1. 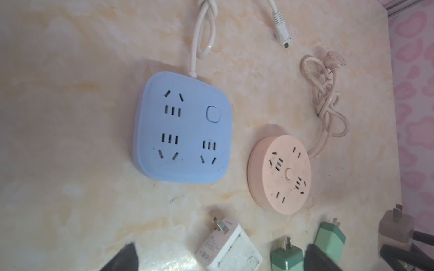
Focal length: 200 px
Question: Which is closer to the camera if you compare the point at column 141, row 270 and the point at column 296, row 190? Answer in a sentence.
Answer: Between the point at column 141, row 270 and the point at column 296, row 190, the one that comes first in depth is the point at column 141, row 270.

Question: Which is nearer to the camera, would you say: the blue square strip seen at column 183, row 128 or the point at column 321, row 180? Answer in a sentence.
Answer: Depth-wise, of the blue square strip seen at column 183, row 128 and the point at column 321, row 180, the nearer is the blue square strip seen at column 183, row 128.

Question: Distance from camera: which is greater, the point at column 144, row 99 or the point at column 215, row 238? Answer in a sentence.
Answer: Of the point at column 144, row 99 and the point at column 215, row 238, the one sitting further away is the point at column 215, row 238.

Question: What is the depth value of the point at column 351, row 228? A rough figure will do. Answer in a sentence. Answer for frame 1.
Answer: The point at column 351, row 228 has a depth from the camera of 39 centimetres.

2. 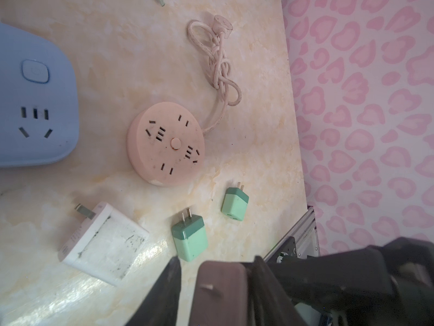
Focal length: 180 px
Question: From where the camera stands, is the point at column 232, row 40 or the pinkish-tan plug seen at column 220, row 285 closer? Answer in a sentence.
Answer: Weighing the point at column 232, row 40 against the pinkish-tan plug seen at column 220, row 285 for camera distance, the nearer is the pinkish-tan plug seen at column 220, row 285.

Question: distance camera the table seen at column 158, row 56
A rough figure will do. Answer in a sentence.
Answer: The range from the camera to the table seen at column 158, row 56 is 26 centimetres.

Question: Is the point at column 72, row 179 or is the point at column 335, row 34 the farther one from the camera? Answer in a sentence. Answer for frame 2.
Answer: Comparing how far the point at column 72, row 179 and the point at column 335, row 34 are from the camera, the farther is the point at column 335, row 34.

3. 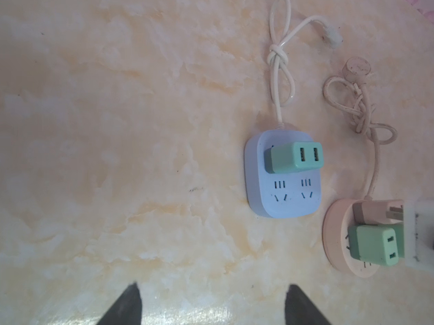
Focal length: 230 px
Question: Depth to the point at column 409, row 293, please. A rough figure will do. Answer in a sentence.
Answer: The point at column 409, row 293 sits 41 centimetres from the camera.

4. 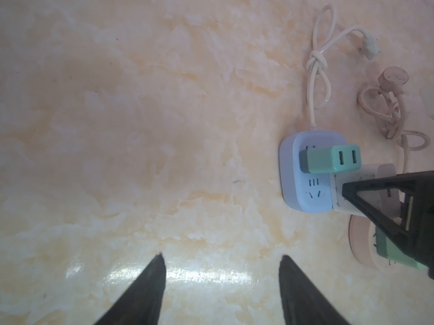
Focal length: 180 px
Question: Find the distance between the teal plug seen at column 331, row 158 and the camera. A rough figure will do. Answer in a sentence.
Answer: The range from the camera to the teal plug seen at column 331, row 158 is 18 centimetres.

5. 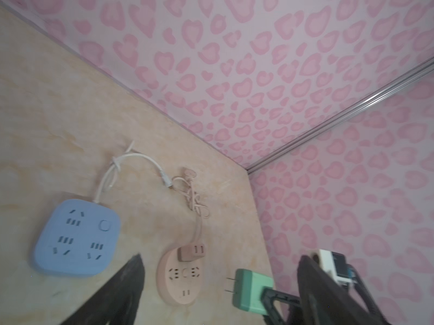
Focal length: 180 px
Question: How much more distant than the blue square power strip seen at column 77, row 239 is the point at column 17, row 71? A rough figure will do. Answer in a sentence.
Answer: Depth-wise, the point at column 17, row 71 exceeds the blue square power strip seen at column 77, row 239 by 7 centimetres.

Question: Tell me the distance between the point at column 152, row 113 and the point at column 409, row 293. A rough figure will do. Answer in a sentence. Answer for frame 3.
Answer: The 3D distance between the point at column 152, row 113 and the point at column 409, row 293 comes to 51 centimetres.

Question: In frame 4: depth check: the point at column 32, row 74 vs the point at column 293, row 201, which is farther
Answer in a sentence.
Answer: Seen from the camera, of the point at column 32, row 74 and the point at column 293, row 201 the further one is the point at column 293, row 201.

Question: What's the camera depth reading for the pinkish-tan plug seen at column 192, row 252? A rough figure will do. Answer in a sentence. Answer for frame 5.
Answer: The estimated depth of the pinkish-tan plug seen at column 192, row 252 from the camera is 36 centimetres.

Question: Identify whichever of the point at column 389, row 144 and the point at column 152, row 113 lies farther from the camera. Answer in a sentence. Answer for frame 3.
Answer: Comparing the point at column 389, row 144 with the point at column 152, row 113, the object at greater depth is the point at column 389, row 144.

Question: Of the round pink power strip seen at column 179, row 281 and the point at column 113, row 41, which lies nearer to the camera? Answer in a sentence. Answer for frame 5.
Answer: Of the round pink power strip seen at column 179, row 281 and the point at column 113, row 41, nearest the camera position is the round pink power strip seen at column 179, row 281.

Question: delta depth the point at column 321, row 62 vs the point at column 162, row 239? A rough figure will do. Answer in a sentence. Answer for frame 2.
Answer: The front-to-back separation from the point at column 162, row 239 back to the point at column 321, row 62 is 35 centimetres.

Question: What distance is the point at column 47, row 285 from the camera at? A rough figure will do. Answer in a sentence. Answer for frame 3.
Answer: Relative to the camera, the point at column 47, row 285 sits at a depth of 18 centimetres.

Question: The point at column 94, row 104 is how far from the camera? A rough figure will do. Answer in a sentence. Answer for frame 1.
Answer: The point at column 94, row 104 sits 18 centimetres from the camera.

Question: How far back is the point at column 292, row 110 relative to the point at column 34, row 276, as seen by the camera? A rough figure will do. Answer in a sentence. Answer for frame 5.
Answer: How much farther the point at column 292, row 110 is than the point at column 34, row 276 from the camera: 48 centimetres.

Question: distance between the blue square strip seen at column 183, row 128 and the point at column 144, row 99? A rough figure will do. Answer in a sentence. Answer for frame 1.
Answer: The estimated distance from the point at column 144, row 99 to the blue square strip seen at column 183, row 128 is 4 centimetres.

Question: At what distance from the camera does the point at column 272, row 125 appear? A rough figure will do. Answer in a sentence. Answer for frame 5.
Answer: Relative to the camera, the point at column 272, row 125 sits at a depth of 77 centimetres.

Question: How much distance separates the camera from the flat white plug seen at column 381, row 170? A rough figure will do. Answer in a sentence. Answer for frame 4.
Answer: The flat white plug seen at column 381, row 170 has a depth from the camera of 19 centimetres.

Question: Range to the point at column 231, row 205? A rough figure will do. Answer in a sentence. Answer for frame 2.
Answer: The photo places the point at column 231, row 205 at a depth of 32 centimetres.

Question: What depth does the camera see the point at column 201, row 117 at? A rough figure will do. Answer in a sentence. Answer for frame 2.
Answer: Along the camera's viewing axis, the point at column 201, row 117 is 30 centimetres out.

